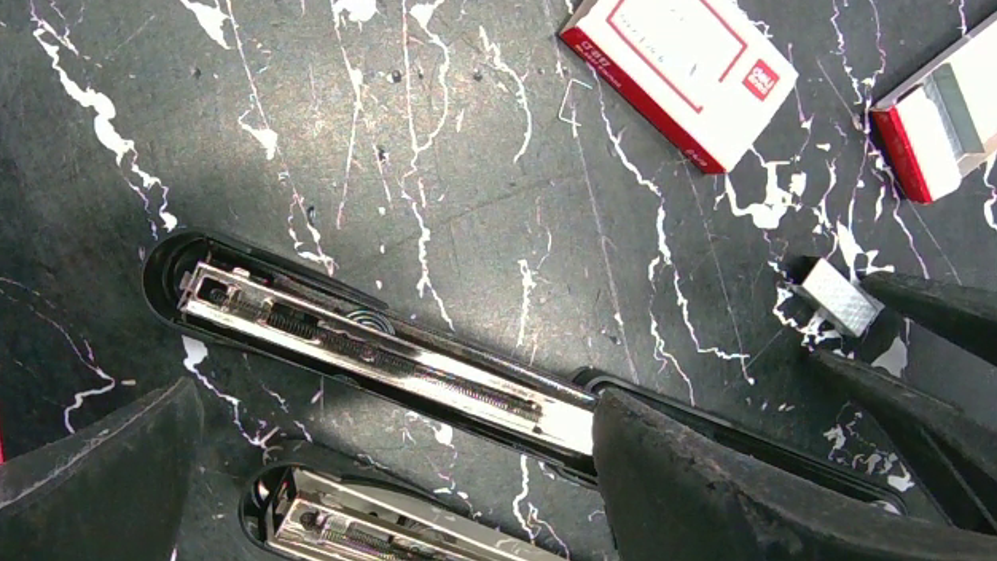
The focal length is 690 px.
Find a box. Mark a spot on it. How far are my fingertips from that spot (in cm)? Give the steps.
Where the fingertips would meet: pixel (390, 397), depth ≈ 14.9 cm
Box: pixel (664, 37), depth ≈ 20.3 cm
Ahead = object depth - fingertip depth = 20.3 - 14.9 = 5.4 cm
Right of the fingertips ≈ 8.1 cm
Down from the fingertips ≈ -10.0 cm
Total distance = √(ahead² + right² + down²) = √(5.4² + 8.1² + (-10.0)²) = 14.0 cm
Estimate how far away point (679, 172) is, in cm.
22.3
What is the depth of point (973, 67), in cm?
23.3
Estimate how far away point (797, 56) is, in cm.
22.5
